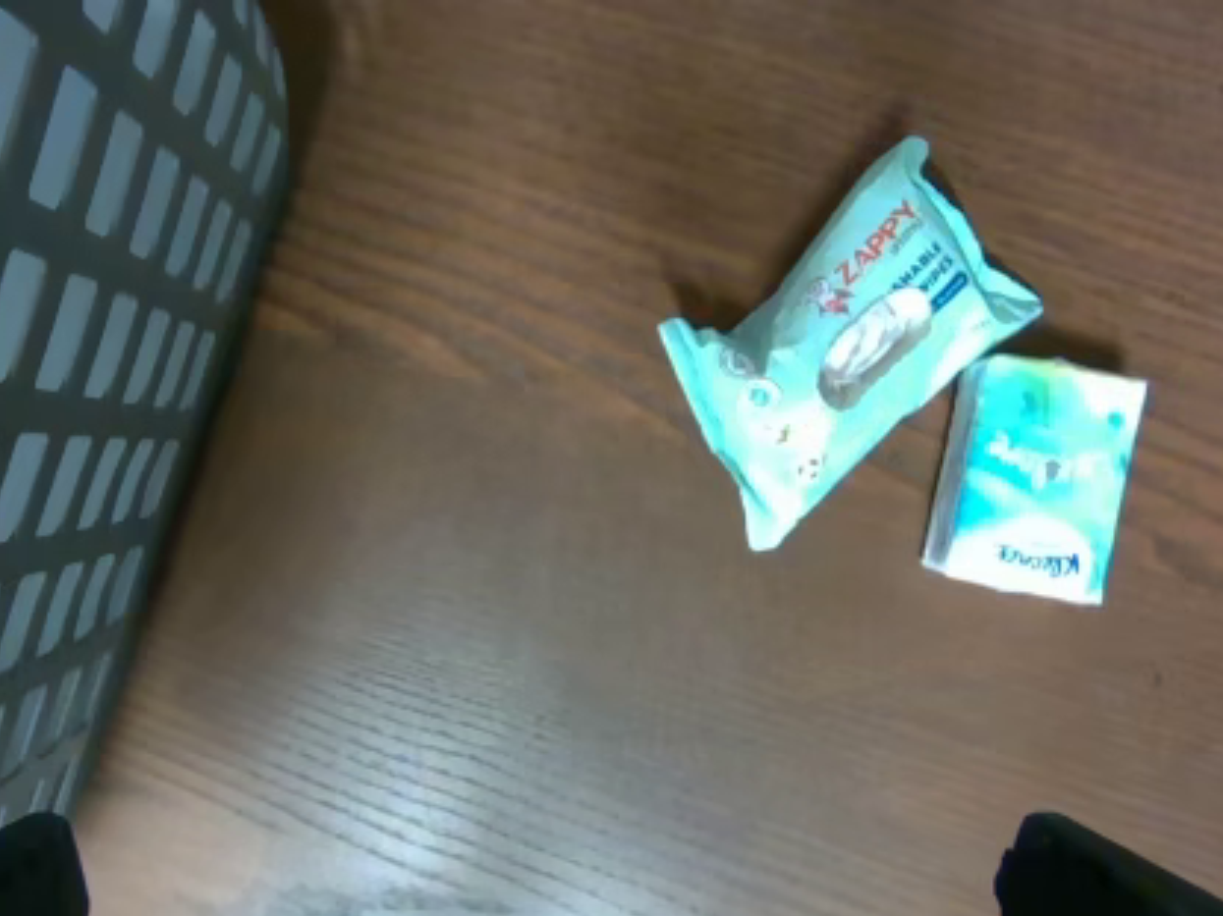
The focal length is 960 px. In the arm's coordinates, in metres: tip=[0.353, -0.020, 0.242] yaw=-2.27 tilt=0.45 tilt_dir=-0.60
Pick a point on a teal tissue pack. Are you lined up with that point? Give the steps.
Teal tissue pack: at (1044, 422)
Spot straight below the gripper: (564, 621)
Error right in the image ≈ 0.152 m
Error up in the image ≈ 0.069 m
Image right, in the arm's axes = (cos(yaw), sin(yaw)) = (cos(-2.27), sin(-2.27)) = (-0.644, -0.765)
Image up, in the arm's axes = (-sin(yaw), cos(yaw)) = (0.765, -0.644)
Move = error right × image right + error up × image up = 0.152 × (-0.644, -0.765) + 0.069 × (0.765, -0.644) = (-0.045, -0.161) m
New position = tip + move = (0.353, -0.020) + (-0.045, -0.161) = (0.308, -0.181) m
Distance to move = √((-0.045)² + (-0.161)²) = 0.167 m
Lined up (within 0.02 m)? 0.167 ≥ 0.02, so no
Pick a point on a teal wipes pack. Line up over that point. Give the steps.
Teal wipes pack: at (888, 310)
Spot straight below the gripper: (564, 621)
Error right in the image ≈ 0.100 m
Error up in the image ≈ 0.103 m
Image right, in the arm's axes = (cos(yaw), sin(yaw)) = (cos(-2.27), sin(-2.27)) = (-0.644, -0.765)
Image up, in the arm's axes = (-sin(yaw), cos(yaw)) = (0.765, -0.644)
Move = error right × image right + error up × image up = 0.100 × (-0.644, -0.765) + 0.103 × (0.765, -0.644) = (0.014, -0.143) m
New position = tip + move = (0.353, -0.020) + (0.014, -0.143) = (0.367, -0.163) m
Distance to move = √(0.014² + (-0.143)²) = 0.144 m
Lined up before the move (within 0.02 m)? 0.144 ≥ 0.02, so no
